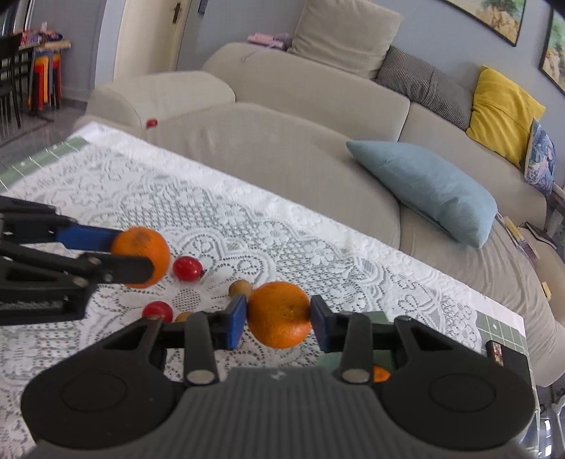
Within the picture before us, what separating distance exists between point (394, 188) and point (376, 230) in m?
0.181

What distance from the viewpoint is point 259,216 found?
1.403ft

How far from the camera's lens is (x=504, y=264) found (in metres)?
0.559

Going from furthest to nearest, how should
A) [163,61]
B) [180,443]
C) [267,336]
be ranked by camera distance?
[163,61]
[267,336]
[180,443]

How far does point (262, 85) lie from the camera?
41.48 inches

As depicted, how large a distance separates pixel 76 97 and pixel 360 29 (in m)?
2.361

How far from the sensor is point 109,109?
0.622 meters

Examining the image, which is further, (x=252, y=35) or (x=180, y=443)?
(x=252, y=35)

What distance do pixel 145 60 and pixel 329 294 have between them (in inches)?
107.81

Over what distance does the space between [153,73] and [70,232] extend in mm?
2832

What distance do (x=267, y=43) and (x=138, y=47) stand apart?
1.625 metres

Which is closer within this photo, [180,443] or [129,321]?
[180,443]

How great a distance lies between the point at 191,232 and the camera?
35.9 cm

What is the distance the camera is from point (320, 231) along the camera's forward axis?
445 mm

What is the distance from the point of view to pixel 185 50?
2.153 m

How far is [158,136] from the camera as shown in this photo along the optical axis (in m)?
0.599

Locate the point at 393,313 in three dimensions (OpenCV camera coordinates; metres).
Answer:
(0.162, 0.107, 0.340)

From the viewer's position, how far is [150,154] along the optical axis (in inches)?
19.54

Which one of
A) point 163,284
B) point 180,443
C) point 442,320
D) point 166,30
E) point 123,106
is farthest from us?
point 166,30

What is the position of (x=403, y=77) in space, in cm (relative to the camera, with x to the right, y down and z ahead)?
(55.2, -71.5, 92.2)

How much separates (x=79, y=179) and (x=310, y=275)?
0.438 m

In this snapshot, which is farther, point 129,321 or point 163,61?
point 163,61

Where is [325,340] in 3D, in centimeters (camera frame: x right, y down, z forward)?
(1.9, 4.1, 10.0)
